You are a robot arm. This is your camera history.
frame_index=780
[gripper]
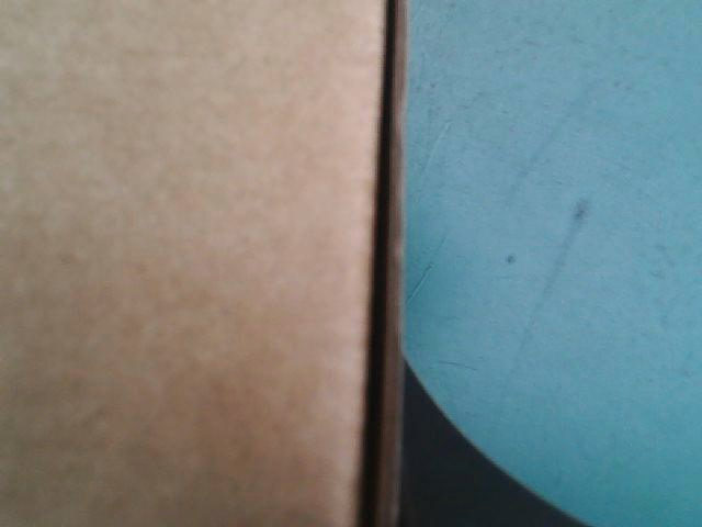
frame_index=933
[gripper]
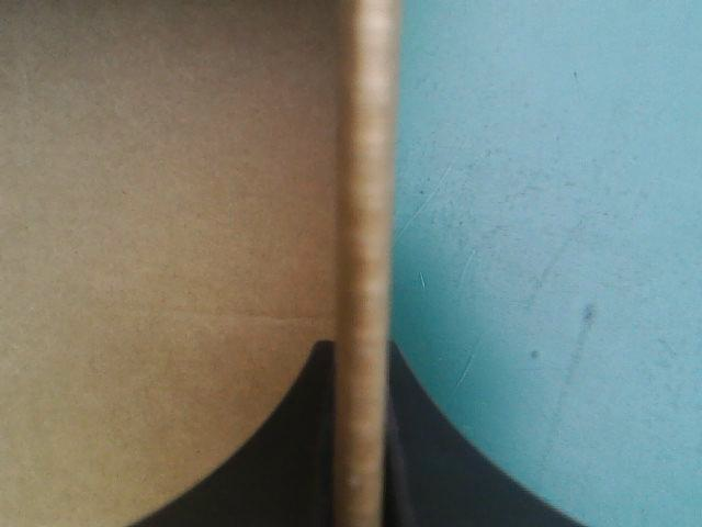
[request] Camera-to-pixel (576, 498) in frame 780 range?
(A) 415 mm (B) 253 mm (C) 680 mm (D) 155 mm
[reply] B
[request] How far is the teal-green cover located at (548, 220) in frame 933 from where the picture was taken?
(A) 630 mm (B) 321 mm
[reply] B
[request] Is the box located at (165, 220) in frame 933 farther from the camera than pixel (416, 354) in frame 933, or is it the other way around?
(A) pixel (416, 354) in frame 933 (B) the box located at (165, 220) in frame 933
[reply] A
